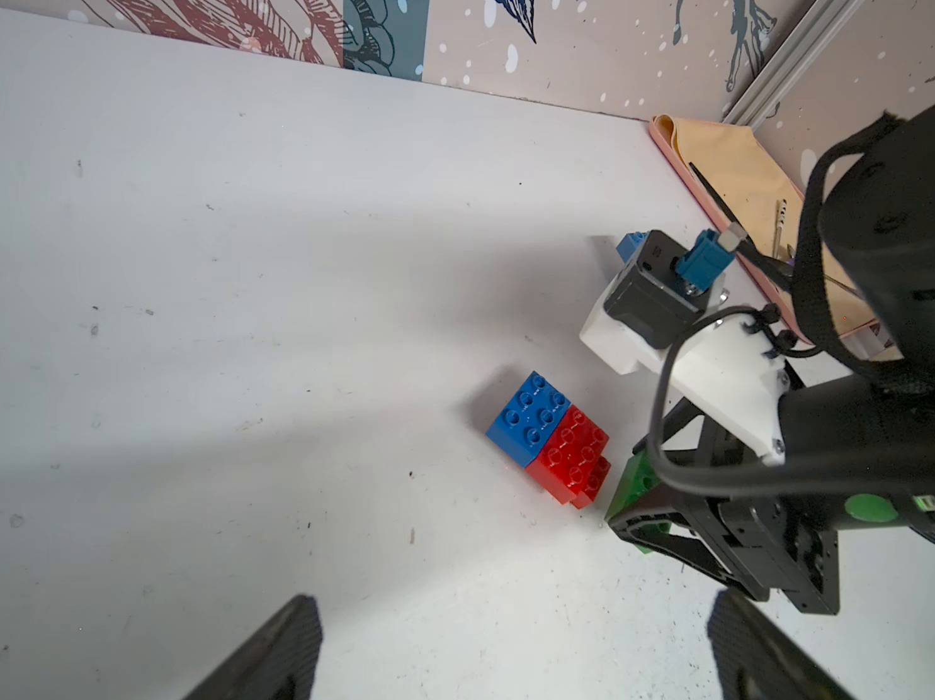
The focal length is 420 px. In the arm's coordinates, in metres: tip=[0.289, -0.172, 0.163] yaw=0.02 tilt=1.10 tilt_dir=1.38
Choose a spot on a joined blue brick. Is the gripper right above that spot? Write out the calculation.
Joined blue brick: at (524, 426)
Spot straight below the gripper: (396, 645)
Offset right in the image ≈ 0.056 m
Offset up in the image ≈ 0.107 m
Image right, in the arm's axes = (cos(yaw), sin(yaw)) = (cos(0.02), sin(0.02)) = (1.000, 0.020)
Image up, in the arm's axes = (-sin(yaw), cos(yaw)) = (-0.020, 1.000)
Move = offset right × image right + offset up × image up = 0.056 × (1.000, 0.020) + 0.107 × (-0.020, 1.000) = (0.054, 0.108) m
New position = tip + move = (0.289, -0.172) + (0.054, 0.108) = (0.343, -0.064) m
Length of the move = √(0.054² + 0.108²) = 0.121 m
Lined up (within 0.02 m)? 0.121 ≥ 0.02, so no
